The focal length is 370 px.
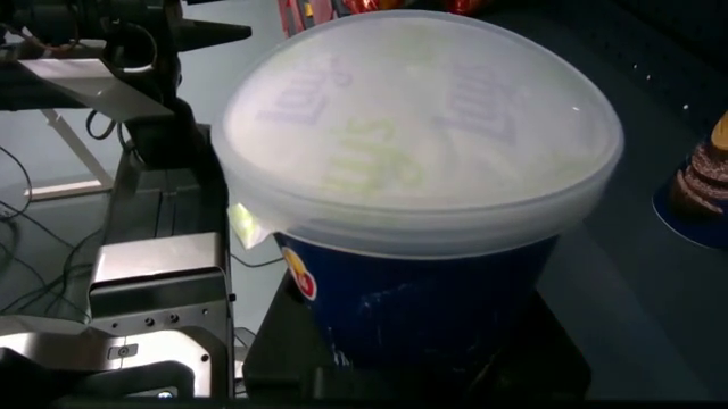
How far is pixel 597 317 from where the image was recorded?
0.213m

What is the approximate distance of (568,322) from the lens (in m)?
0.211

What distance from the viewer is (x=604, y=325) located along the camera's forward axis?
21.0cm

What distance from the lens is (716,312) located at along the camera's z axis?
21.7 cm

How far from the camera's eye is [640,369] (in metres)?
0.196

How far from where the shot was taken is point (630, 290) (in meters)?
0.225

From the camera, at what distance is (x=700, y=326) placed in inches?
8.33

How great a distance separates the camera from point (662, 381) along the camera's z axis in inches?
7.57

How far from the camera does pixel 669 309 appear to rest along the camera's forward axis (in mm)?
218
